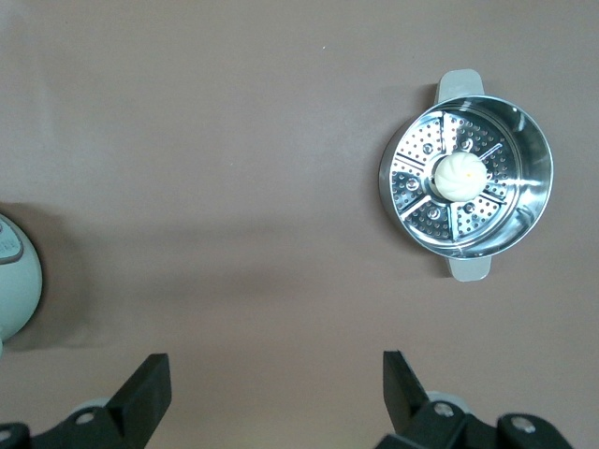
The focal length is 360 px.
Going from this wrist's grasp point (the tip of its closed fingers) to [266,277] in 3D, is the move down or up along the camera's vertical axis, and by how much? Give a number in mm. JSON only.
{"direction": "down", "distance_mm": 29}

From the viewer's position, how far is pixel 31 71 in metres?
0.578

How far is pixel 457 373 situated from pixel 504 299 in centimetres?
15.7

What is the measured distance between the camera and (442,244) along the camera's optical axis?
0.607m

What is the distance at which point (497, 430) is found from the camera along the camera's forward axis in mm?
100

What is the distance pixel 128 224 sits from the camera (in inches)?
24.11

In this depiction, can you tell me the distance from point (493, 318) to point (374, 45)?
1.664 feet

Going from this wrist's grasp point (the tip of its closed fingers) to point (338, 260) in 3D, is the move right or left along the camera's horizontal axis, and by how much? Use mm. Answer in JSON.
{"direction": "right", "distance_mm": 74}

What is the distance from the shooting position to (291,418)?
662mm

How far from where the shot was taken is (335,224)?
0.613 m

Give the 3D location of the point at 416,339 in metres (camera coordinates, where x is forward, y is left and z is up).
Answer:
(0.641, -0.205, -0.201)

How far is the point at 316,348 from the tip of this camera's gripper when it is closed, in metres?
0.506

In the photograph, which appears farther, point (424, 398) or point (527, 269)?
point (527, 269)

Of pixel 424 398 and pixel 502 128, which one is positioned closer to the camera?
pixel 424 398

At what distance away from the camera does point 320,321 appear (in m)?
0.636

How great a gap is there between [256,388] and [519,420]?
622 millimetres

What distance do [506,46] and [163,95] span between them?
0.557 m

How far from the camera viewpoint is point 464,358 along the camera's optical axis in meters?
0.646

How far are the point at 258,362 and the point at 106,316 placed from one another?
281 millimetres

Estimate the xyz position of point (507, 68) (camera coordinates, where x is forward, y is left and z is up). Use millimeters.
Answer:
(578, -332, 254)

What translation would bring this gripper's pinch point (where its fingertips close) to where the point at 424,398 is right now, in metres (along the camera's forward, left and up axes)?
(-0.050, -0.050, 0.005)

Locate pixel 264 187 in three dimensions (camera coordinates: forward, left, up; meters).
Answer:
(0.604, 0.062, 0.064)

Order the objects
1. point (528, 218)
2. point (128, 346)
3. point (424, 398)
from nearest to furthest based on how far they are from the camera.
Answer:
point (424, 398) → point (528, 218) → point (128, 346)

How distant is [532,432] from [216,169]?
1.855 ft

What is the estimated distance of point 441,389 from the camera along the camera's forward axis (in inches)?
25.75

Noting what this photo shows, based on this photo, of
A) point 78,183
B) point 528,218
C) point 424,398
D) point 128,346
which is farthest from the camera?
point 128,346
